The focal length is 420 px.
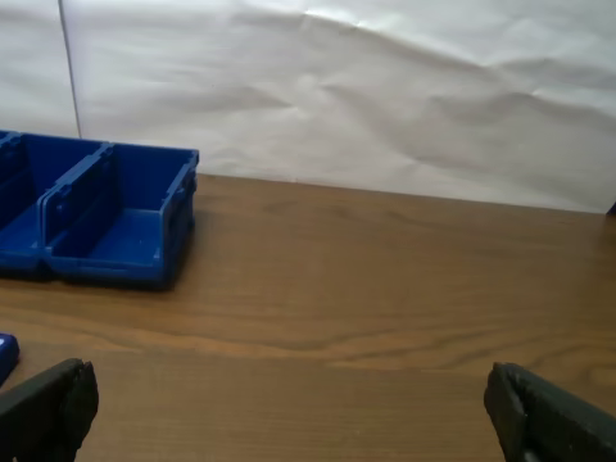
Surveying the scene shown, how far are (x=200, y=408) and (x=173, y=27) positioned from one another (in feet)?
1.41

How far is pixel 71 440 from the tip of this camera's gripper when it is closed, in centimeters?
5.1

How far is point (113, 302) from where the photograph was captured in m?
0.33

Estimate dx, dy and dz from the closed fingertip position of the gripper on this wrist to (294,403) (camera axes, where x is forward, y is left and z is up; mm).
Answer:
(175, 7, -83)

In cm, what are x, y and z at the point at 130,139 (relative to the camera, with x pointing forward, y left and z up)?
(55.3, 23.7, 12.2)

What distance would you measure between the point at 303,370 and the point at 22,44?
1.703 ft

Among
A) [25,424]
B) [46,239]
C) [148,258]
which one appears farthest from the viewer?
[148,258]

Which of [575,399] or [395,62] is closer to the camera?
[575,399]

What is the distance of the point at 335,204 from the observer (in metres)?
0.51

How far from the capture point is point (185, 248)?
1.317 ft

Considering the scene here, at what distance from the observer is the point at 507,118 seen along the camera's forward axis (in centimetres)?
51.0

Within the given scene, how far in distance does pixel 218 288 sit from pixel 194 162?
0.12 m

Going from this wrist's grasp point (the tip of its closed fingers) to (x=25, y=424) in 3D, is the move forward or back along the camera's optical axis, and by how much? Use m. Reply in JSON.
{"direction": "back", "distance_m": 0.026}

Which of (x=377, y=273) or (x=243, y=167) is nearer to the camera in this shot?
(x=377, y=273)

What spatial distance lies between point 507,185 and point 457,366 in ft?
1.06

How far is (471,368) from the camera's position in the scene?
0.32 m

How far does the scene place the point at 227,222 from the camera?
44.9 centimetres

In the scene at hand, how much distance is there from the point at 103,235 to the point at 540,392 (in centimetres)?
40.5

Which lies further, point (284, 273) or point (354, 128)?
point (354, 128)

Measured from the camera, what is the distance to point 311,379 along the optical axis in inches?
11.42

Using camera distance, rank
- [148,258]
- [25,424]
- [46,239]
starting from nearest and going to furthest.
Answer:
[25,424]
[46,239]
[148,258]

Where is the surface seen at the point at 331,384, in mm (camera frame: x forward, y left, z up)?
(289, -16, -106)

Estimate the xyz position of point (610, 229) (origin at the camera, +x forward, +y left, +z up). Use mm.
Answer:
(543, -388, 2)

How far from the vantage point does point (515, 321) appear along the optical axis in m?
0.37

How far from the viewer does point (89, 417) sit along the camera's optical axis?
0.307ft

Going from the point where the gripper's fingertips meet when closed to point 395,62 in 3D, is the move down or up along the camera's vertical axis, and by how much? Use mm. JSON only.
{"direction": "up", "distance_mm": 224}

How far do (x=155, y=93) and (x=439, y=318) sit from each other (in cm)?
42.6
